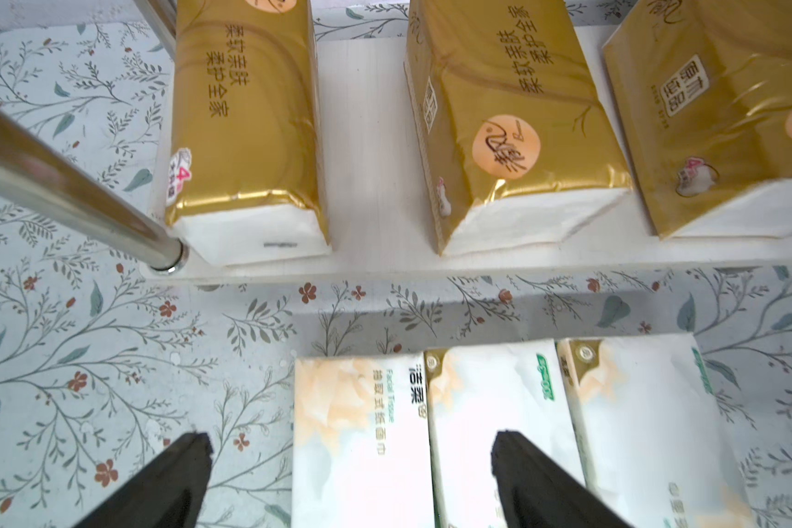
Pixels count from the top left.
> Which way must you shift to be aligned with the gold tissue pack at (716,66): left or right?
For the gold tissue pack at (716,66), it's right.
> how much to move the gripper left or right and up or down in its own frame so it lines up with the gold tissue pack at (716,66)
Go 0.194m right and 0.106m up.
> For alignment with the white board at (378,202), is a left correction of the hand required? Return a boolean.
False
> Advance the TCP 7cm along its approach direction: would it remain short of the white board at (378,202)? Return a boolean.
True
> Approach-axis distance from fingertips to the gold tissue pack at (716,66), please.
0.134m in the pointing direction.
